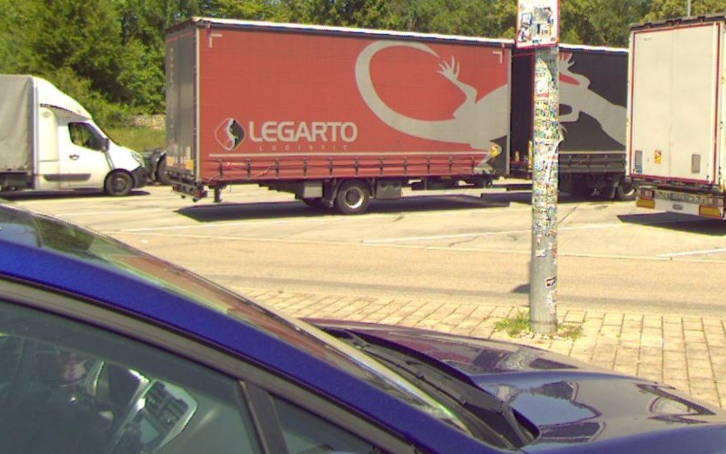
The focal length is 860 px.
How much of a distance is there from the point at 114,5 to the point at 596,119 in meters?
30.8

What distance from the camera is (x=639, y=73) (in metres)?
16.9

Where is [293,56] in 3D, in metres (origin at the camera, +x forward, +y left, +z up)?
(18.30, 1.45, 3.52)

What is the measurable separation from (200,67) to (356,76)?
3478 millimetres

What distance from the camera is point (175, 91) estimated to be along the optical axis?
1822 centimetres

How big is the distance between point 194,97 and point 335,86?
10.1 ft

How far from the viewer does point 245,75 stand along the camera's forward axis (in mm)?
17855

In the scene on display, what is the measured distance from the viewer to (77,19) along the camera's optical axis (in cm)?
3765

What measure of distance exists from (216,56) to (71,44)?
22149 millimetres

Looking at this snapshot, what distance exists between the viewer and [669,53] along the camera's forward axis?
16.1 m

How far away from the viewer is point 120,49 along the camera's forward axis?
39340 mm

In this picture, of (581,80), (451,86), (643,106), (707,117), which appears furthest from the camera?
(581,80)

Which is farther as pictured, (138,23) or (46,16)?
(138,23)

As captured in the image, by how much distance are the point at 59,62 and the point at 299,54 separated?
884 inches

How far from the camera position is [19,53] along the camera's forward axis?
38.4 m

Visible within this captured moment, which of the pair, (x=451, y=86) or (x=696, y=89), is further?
(x=451, y=86)

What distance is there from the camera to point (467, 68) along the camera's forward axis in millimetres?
20202

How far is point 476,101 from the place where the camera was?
20.4m

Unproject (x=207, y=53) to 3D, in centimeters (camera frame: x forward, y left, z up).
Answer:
(1746, 313, 340)

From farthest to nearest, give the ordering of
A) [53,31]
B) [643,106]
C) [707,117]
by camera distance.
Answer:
[53,31] → [643,106] → [707,117]

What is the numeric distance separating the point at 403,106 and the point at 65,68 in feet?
62.1

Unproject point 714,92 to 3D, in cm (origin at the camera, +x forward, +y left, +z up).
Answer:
(1524, -652, 238)

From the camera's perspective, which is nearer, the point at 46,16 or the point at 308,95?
the point at 308,95
